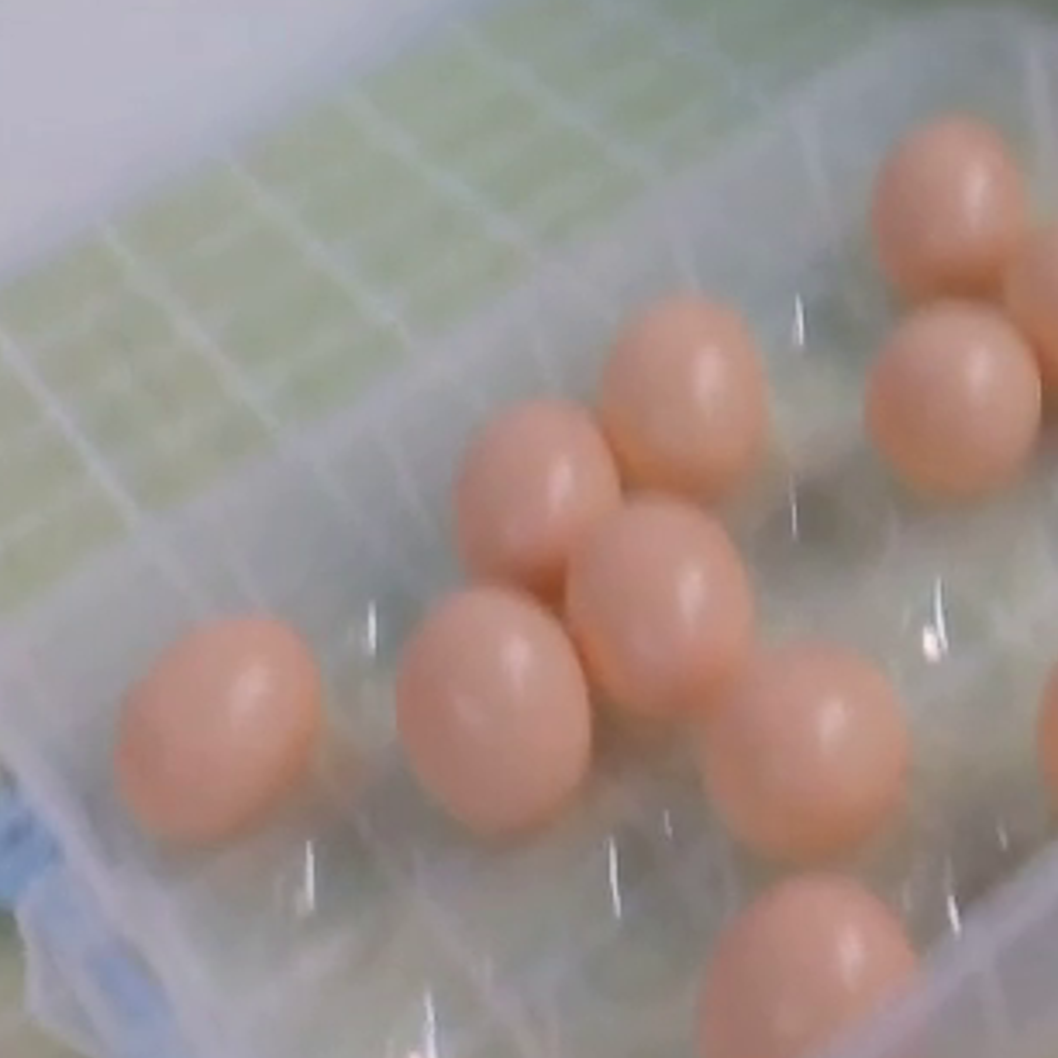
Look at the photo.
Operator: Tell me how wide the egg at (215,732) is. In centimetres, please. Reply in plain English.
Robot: A grasp on the egg at (215,732) requires a jaw opening of about 5.4 cm.
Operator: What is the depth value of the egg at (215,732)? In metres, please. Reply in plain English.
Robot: Relative to the camera, the egg at (215,732) sits at a depth of 0.472 m.
